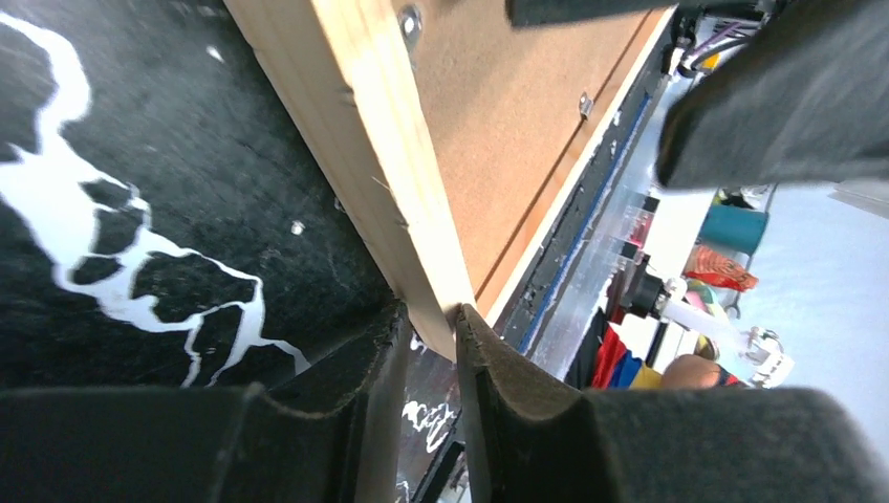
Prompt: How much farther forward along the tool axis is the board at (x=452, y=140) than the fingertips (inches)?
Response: Moving straight along its axis, the tool tip reaches the level of the board at (x=452, y=140) after 1.2in.

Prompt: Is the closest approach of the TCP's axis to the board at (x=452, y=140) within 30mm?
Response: no

